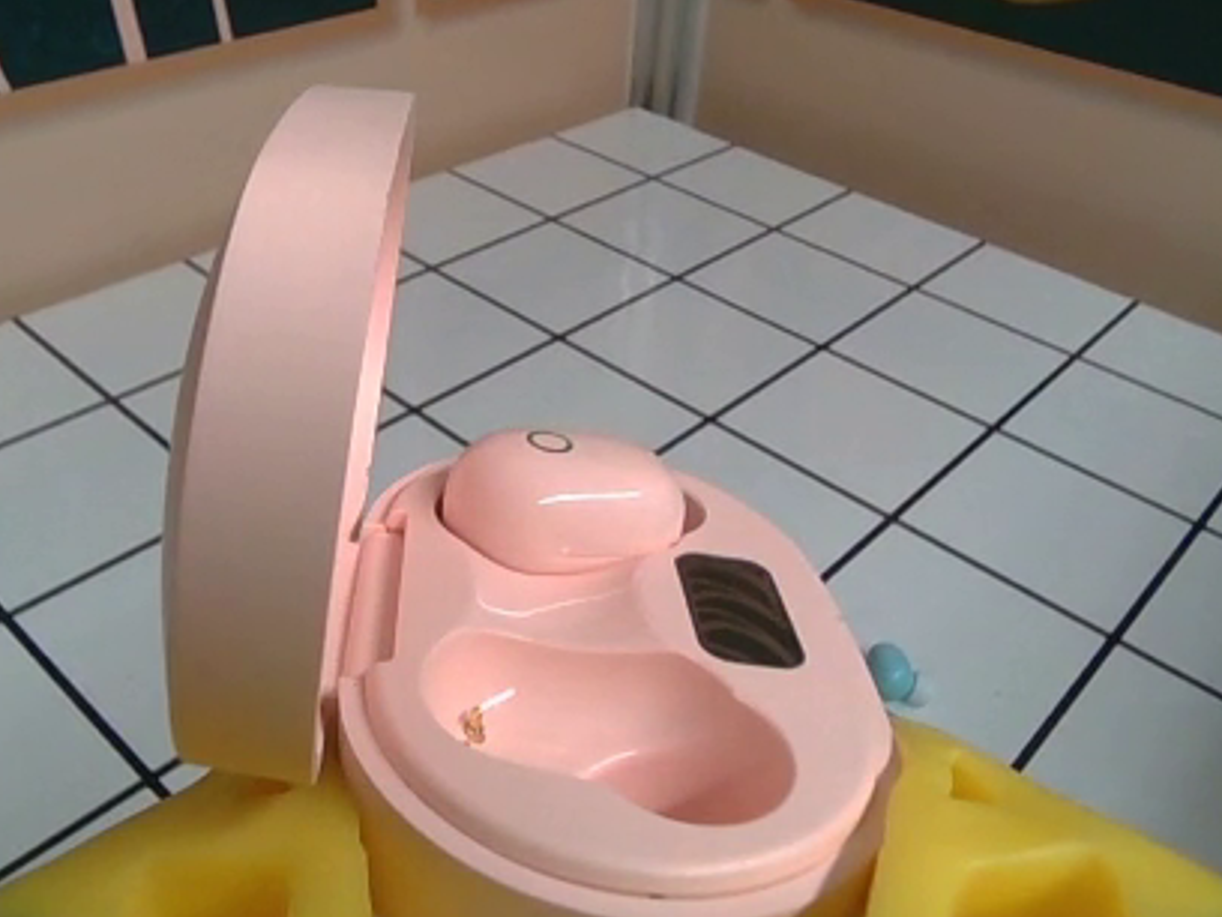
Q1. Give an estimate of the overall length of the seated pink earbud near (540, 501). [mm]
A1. about 20 mm

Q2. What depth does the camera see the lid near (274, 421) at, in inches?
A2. about 2.6 in

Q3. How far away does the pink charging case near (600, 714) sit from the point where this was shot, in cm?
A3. about 8.5 cm

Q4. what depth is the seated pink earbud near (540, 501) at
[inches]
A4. about 3.8 in

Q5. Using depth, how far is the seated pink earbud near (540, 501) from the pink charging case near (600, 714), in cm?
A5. about 1.9 cm

